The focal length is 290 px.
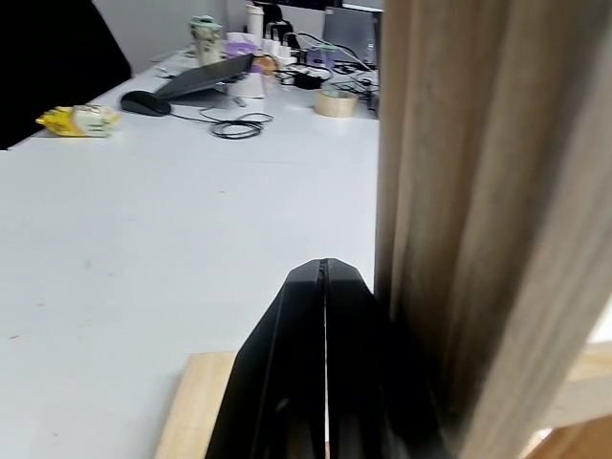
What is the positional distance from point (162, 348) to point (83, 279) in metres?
0.109

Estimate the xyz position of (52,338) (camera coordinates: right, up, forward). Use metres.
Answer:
(-0.192, -0.066, 0.209)

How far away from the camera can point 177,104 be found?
665 millimetres

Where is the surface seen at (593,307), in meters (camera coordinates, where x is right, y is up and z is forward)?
(0.049, -0.010, 0.051)

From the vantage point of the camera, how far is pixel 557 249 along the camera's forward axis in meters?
0.047

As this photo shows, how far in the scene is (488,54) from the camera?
0.046m

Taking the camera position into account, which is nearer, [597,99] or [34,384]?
[597,99]

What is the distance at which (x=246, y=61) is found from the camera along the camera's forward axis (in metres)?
0.761

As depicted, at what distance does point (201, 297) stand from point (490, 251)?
0.800 ft

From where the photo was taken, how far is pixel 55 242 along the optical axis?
0.285 m

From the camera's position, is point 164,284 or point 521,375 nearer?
point 521,375

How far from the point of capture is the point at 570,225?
4.5 cm

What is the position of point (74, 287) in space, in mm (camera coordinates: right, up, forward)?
(-206, -33, 246)

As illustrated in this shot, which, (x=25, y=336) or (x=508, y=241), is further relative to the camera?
(x=25, y=336)

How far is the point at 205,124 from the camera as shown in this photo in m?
0.590

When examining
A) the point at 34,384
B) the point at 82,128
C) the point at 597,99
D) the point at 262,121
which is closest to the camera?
the point at 597,99

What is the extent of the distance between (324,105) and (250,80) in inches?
8.13

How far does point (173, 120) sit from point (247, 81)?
26.0 centimetres

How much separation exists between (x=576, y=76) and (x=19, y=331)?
0.316m

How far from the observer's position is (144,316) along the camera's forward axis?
0.233 m

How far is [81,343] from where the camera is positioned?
20.9 cm

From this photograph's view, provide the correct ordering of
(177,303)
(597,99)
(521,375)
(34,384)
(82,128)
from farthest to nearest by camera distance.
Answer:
(82,128), (177,303), (34,384), (521,375), (597,99)

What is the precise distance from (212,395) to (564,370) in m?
0.180
